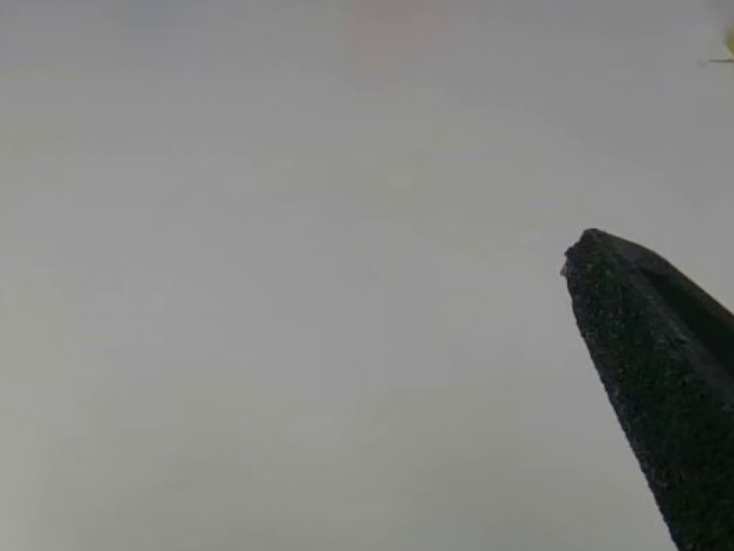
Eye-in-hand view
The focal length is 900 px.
Where along the depth axis is the point at 136,377, counting from the camera? Tell me briefly.
From the viewpoint of this photo, the point at 136,377 is 277 mm away.

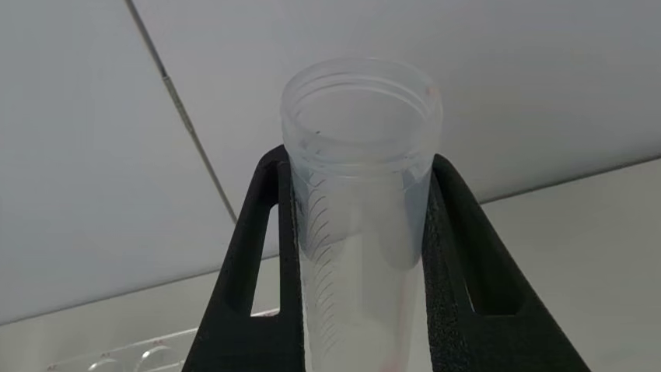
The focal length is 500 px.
Where along the depth axis is the point at 597,223, counting from the camera? Tell me briefly.
From the viewpoint of this photo, the point at 597,223 is 422 mm away.

